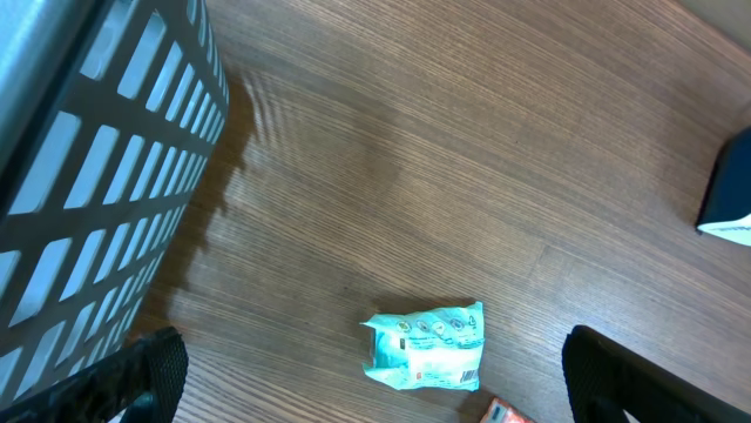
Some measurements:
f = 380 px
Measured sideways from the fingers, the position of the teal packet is 44 mm right.
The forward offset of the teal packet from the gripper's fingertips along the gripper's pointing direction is 167 mm.
